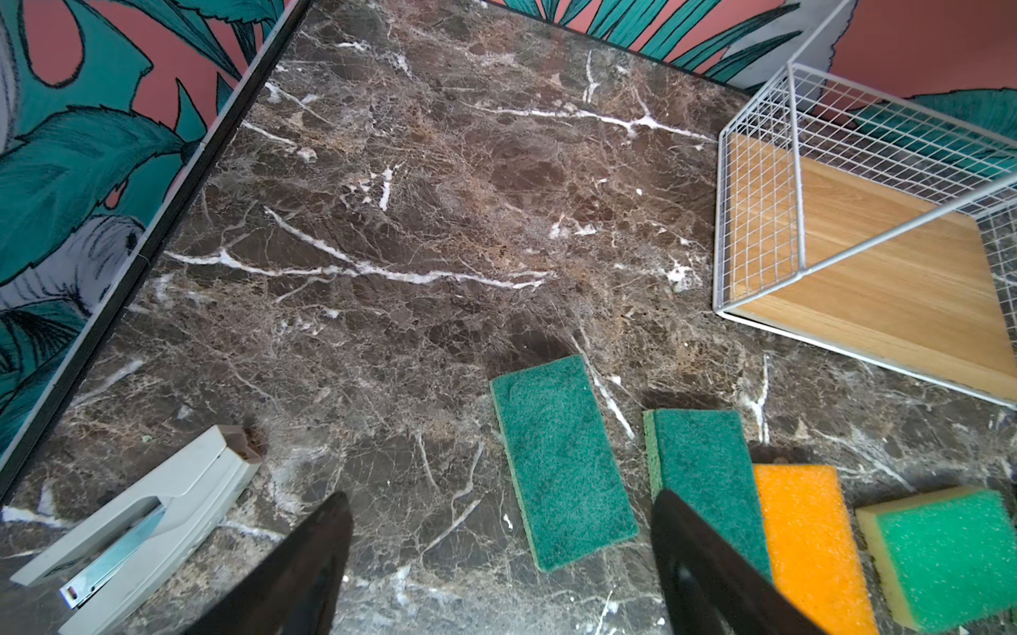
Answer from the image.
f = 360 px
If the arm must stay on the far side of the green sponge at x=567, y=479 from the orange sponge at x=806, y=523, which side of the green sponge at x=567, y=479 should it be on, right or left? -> left
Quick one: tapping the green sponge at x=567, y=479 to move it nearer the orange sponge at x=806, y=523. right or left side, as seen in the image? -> left
